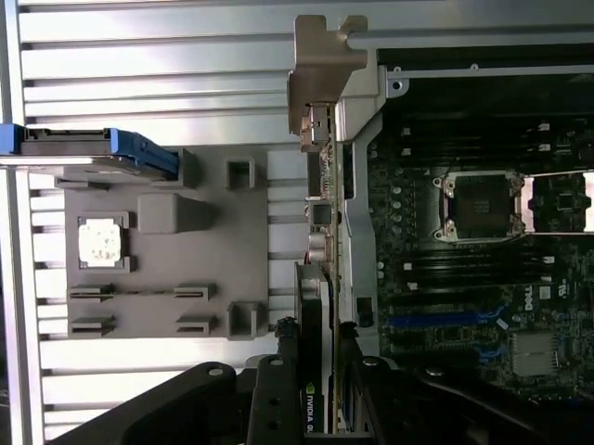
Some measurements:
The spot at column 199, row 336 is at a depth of 14.8 inches.
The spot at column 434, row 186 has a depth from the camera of 15.0 inches.
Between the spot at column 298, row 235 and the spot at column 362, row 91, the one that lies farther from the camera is the spot at column 298, row 235.
